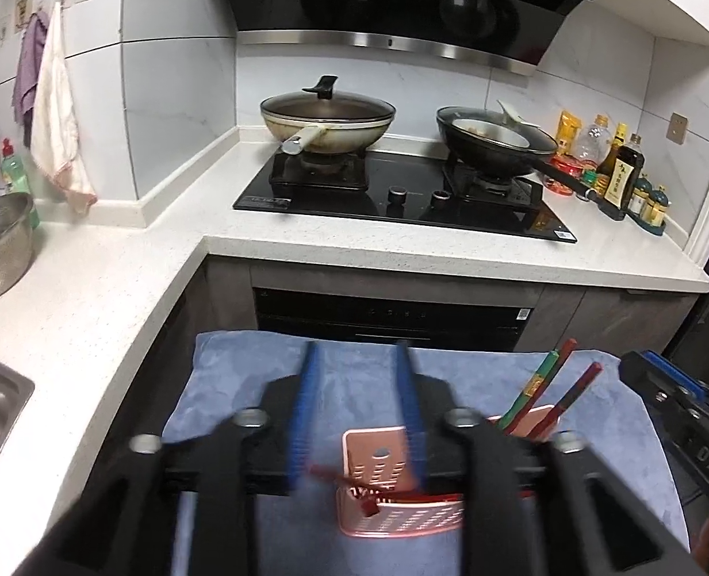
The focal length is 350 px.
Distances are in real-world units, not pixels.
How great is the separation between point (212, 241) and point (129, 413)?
0.338 metres

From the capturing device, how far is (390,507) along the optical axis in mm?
208

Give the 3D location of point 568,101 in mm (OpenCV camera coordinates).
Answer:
(722, -606, 901)

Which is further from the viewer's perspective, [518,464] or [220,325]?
[220,325]

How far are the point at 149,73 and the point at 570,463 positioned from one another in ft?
2.469

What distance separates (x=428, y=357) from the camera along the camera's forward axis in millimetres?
493

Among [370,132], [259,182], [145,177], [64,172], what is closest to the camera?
[64,172]

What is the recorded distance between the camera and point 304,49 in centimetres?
86.8

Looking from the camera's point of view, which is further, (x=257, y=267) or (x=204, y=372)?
(x=257, y=267)

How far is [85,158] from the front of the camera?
50.3 cm

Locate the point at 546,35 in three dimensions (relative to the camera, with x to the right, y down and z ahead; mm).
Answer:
(529, -674, 675)

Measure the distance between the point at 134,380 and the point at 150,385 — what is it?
0.052 metres

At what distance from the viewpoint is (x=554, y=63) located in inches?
32.62

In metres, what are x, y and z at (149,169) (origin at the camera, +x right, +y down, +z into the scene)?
(-0.407, -0.226, 0.587)

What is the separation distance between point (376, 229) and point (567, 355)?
47.4 cm

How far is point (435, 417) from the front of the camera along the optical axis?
0.289 feet

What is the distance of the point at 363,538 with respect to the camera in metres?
0.296

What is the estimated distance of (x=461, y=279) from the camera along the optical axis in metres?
0.650

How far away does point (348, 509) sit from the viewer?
0.795ft

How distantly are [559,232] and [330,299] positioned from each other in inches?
21.11

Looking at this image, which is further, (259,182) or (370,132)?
(259,182)

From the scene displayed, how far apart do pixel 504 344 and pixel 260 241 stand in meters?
0.579

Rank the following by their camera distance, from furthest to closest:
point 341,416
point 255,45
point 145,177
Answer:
point 255,45 → point 145,177 → point 341,416
